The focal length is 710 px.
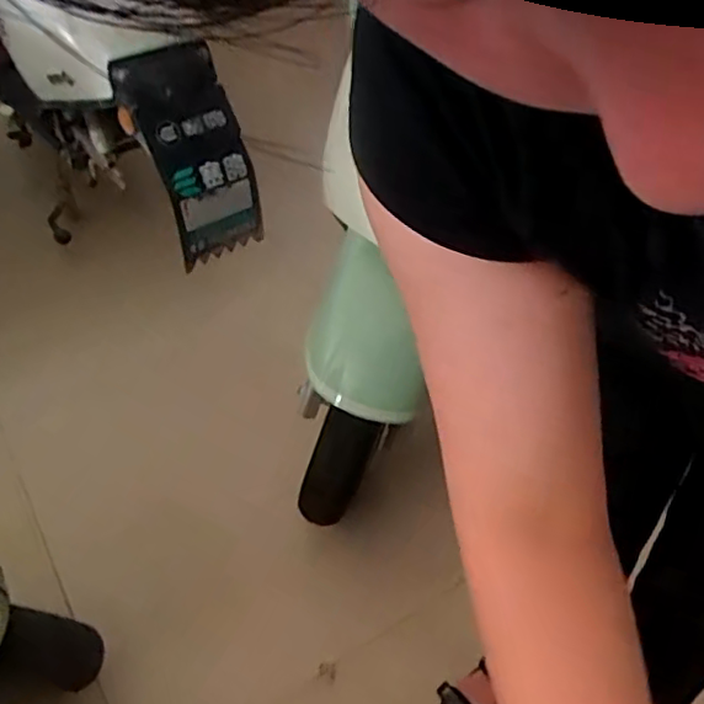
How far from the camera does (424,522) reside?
112.6 cm

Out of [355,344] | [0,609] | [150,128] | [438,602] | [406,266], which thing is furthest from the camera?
[150,128]

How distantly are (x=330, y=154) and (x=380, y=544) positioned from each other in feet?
1.981

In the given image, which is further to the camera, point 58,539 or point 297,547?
point 297,547

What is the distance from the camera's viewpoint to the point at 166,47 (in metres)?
1.415

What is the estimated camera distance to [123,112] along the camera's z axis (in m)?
1.375

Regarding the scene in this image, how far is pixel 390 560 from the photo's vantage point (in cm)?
111.1

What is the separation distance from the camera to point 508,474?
31.7cm

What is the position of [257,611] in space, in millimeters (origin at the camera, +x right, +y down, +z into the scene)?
(-249, 686, 1873)

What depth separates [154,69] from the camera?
1.406 metres

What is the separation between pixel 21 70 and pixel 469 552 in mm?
1584

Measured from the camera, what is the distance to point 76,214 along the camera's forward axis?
5.815ft

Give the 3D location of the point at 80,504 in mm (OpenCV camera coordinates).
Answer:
(-556, 312, 1450)

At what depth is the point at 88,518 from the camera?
1.468m

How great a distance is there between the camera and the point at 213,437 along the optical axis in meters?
1.930

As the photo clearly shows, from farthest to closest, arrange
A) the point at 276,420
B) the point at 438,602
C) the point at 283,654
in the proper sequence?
the point at 276,420 → the point at 283,654 → the point at 438,602

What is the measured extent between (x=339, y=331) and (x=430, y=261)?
704 millimetres

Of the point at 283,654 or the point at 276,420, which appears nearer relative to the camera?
the point at 283,654

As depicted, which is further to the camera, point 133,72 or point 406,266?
point 133,72

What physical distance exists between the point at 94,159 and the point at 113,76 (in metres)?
0.270

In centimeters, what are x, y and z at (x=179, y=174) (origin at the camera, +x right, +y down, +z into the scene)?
(-34.0, -35.0, 139.1)

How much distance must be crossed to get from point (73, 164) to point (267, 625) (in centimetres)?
127.6

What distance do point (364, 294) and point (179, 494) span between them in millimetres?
1009
